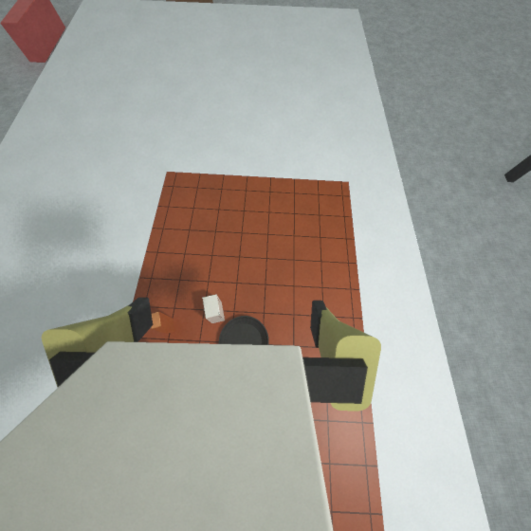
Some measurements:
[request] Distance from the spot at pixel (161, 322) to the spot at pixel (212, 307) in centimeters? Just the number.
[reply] 7.1
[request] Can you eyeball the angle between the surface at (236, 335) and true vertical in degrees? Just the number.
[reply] 90
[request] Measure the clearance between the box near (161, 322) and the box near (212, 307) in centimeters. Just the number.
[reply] 5.8
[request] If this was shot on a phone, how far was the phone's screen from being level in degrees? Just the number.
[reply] 22
